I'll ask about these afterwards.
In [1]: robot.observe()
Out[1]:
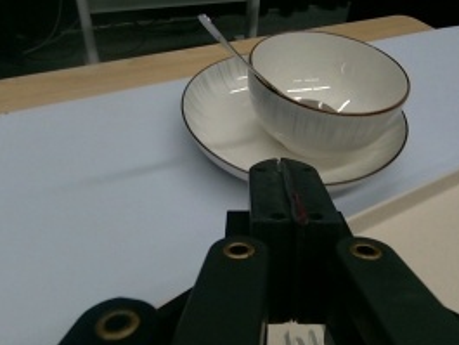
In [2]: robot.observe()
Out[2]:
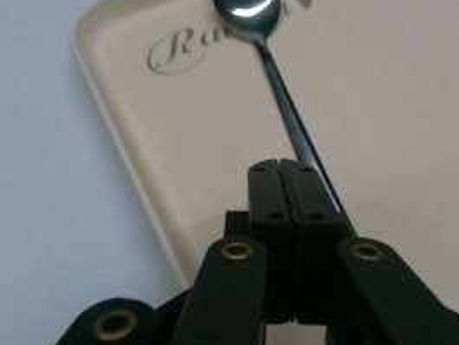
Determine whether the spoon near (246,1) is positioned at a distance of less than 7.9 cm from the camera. No.
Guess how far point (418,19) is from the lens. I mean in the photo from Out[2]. 19 cm.
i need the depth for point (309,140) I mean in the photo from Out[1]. 25 cm.
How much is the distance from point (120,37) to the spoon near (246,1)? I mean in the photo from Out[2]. 7 cm.
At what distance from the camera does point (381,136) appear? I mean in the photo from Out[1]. 27 cm.
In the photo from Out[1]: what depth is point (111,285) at 22 cm.
